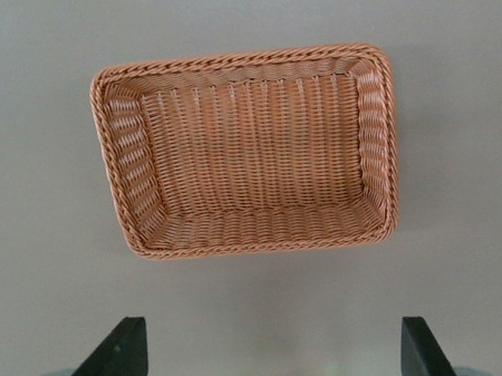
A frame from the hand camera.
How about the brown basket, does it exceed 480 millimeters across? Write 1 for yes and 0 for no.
0
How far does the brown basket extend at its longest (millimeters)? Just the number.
337
